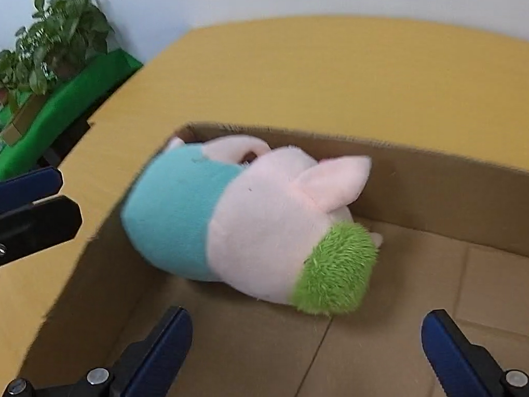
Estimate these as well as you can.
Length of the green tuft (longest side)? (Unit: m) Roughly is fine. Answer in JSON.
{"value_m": 0.06}
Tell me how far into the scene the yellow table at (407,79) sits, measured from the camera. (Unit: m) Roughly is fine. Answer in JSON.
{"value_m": 0.39}
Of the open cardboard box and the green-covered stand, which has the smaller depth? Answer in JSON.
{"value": "open cardboard box"}
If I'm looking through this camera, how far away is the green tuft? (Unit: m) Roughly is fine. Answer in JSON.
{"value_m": 0.18}
